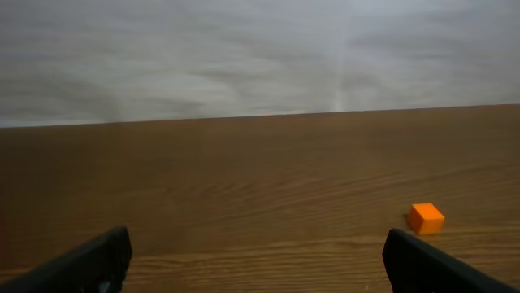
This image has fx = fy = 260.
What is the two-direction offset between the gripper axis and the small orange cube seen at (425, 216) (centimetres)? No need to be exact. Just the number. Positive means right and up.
[19, -14]
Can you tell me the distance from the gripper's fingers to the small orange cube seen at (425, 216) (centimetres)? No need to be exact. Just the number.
30
